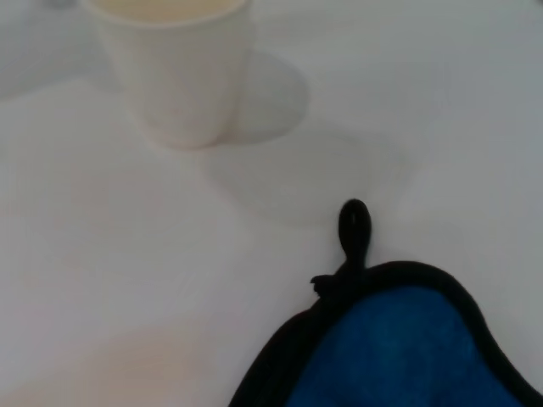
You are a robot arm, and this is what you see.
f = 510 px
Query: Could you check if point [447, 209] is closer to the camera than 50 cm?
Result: yes
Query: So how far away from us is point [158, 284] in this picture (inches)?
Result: Roughly 7.9 in from the viewpoint.
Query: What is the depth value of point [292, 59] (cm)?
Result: Looks like 27.0 cm.
